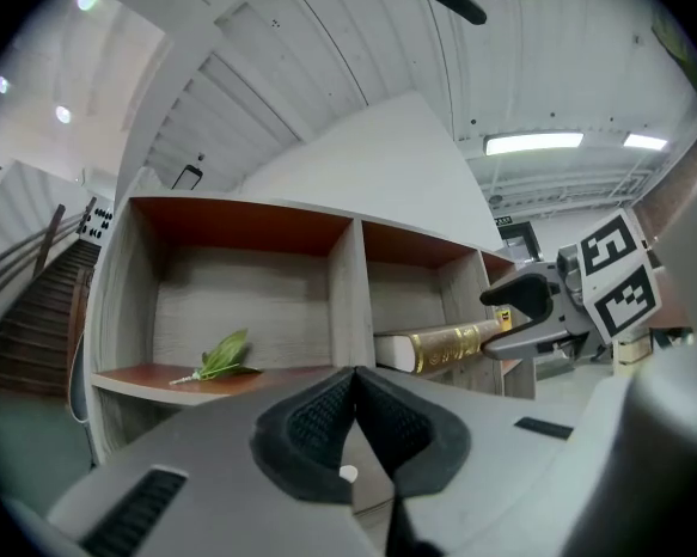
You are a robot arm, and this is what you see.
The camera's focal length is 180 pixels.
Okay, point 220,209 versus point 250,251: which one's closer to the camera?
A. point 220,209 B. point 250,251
A
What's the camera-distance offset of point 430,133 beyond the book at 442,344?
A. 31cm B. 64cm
B
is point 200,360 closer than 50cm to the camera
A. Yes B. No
A
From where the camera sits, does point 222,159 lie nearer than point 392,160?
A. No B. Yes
A
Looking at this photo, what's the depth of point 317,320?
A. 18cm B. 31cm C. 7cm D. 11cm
B
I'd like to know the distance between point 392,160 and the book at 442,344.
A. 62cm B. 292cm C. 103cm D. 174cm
C
